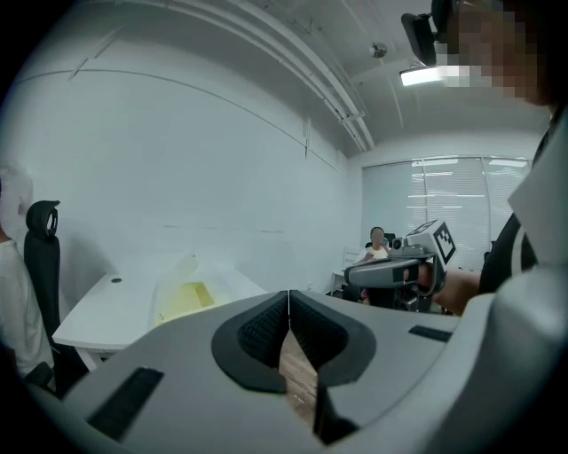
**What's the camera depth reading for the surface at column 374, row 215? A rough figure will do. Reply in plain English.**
It's about 2.0 meters away.

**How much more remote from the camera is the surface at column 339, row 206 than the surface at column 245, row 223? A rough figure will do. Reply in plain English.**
The surface at column 339, row 206 is 1.1 meters farther back.

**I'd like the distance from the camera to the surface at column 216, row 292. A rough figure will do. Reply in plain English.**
Approximately 0.5 meters.

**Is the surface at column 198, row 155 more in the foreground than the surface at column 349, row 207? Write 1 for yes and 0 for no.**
1

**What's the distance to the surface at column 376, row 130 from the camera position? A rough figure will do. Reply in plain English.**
The camera is 1.9 meters from the surface at column 376, row 130.

